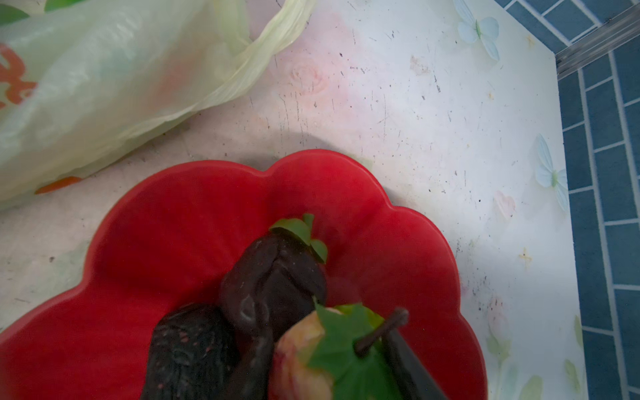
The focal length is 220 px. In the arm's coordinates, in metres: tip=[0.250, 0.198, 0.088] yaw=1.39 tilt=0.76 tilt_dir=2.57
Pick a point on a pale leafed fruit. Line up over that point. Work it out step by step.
Pale leafed fruit: pixel (297, 360)
Going straight down, the gripper lands at: (322, 337)
Offset right in the picture ~ -0.014 m
Offset up in the picture ~ 0.000 m
Picture right, in the arm's axes = (cos(yaw), sin(yaw)) = (cos(1.39), sin(1.39)) = (0.180, 0.984)
Picture up, in the arm's axes = (-sin(yaw), cos(yaw)) = (-0.984, 0.180)
Move = offset right * picture right + offset up * picture up = -0.014 * (0.180, 0.984) + 0.000 * (-0.984, 0.180) = (-0.003, -0.014) m
Goal = tip + move = (0.250, 0.198) + (-0.003, -0.014) = (0.247, 0.184) m
Length of the move = sqrt((-0.003)**2 + (-0.014)**2) = 0.014 m
Already lined up (within 0.02 m)? 0.014 < 0.02, so yes
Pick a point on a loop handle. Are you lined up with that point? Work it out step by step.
Loop handle: pixel (273, 42)
Going straight down, the gripper lands at: (322, 337)
Offset right in the picture ~ -0.024 m
Offset up in the picture ~ 0.150 m
Picture right, in the arm's axes = (cos(yaw), sin(yaw)) = (cos(1.39), sin(1.39)) = (0.180, 0.984)
Picture up, in the arm's axes = (-sin(yaw), cos(yaw)) = (-0.984, 0.180)
Move = offset right * picture right + offset up * picture up = -0.024 * (0.180, 0.984) + 0.150 * (-0.984, 0.180) = (-0.152, 0.003) m
Goal = tip + move = (0.250, 0.198) + (-0.152, 0.003) = (0.098, 0.201) m
Length of the move = sqrt((-0.152)**2 + 0.003**2) = 0.152 m
Lined up (within 0.02 m)? 0.152 >= 0.02, so no
